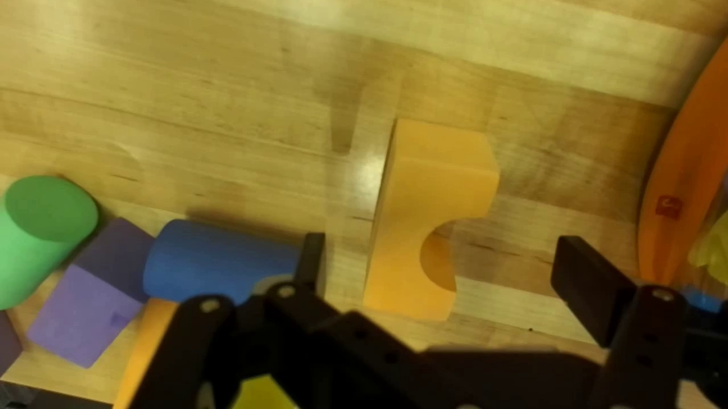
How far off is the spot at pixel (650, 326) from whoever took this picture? 0.094 m
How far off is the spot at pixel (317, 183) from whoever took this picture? 0.196 m
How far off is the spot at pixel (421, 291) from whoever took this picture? 0.171 m
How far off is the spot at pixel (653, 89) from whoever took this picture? 0.161 m
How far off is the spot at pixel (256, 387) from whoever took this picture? 0.220 m
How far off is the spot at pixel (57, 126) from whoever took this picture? 0.194 m
